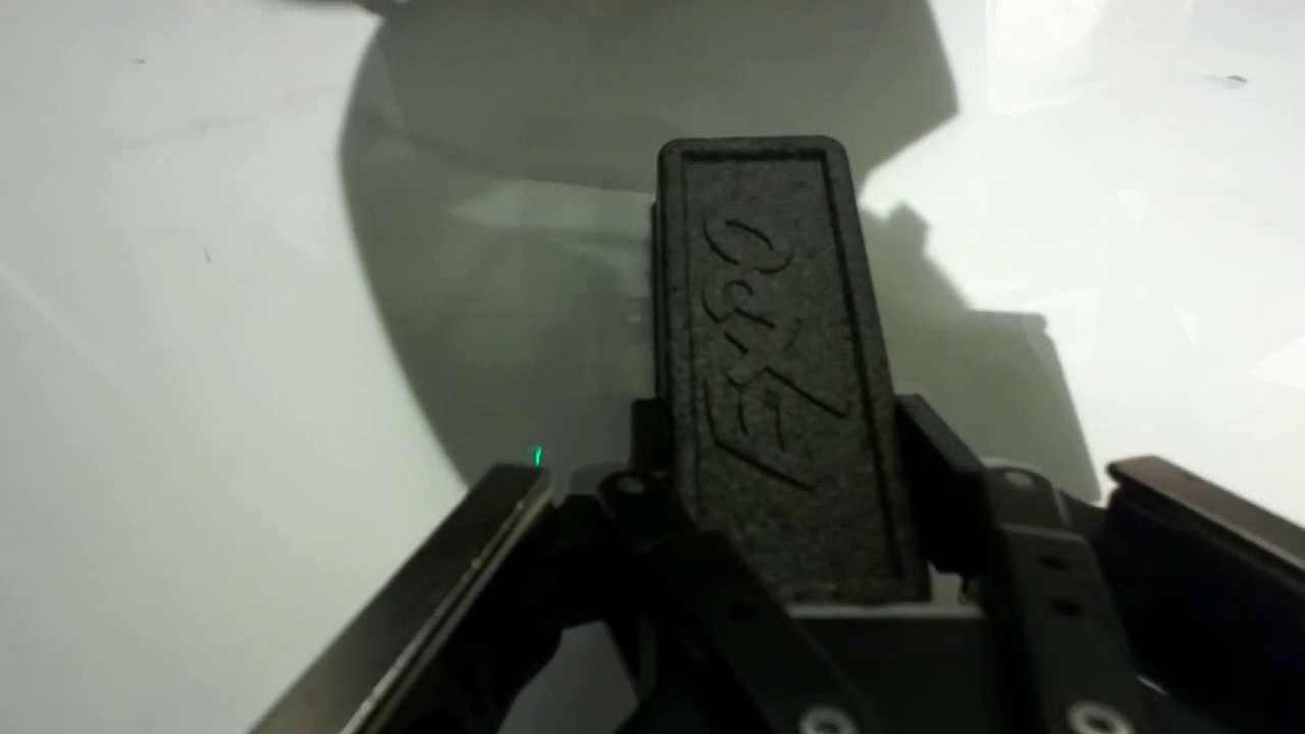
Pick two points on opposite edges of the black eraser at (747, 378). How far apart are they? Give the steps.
True size ≈ 4.9 cm
Opposite edges: (658, 395), (885, 353)
Apparent size = √((885 − 658)² + (395 − 353)²) = 231 px
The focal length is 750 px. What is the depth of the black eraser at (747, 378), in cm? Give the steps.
Distance = focal length × true size / apparent size = 750 × 4.9 / 231 = 15.9 cm
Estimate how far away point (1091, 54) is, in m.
0.268
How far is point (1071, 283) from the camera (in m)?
0.219
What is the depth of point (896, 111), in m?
0.253
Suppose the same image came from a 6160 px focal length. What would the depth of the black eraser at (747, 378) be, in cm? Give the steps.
Distance = focal length × true size / apparent size = 6160 × 4.9 / 231 = 130.7 cm
